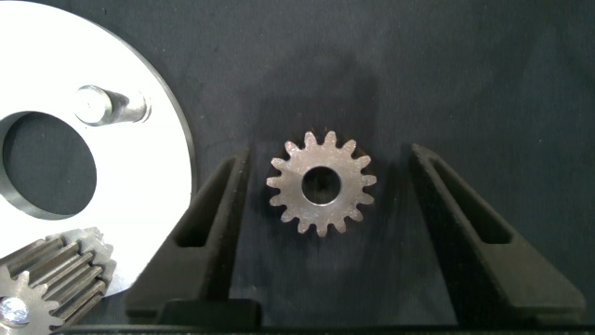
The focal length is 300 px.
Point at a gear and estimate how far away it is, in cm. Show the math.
Location: (327, 213)
Edge pixels: (270, 186), (376, 182)
Span in the image = √((376 − 270)² + (186 − 182)²) = 106 px
Actual span ≈ 4.2 cm
Depth = focal length × actual span / span in the image = 300 × 4.2 / 106 = 11.9 cm
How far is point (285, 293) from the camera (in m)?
0.153
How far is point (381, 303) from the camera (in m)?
0.152
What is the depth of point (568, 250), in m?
0.142
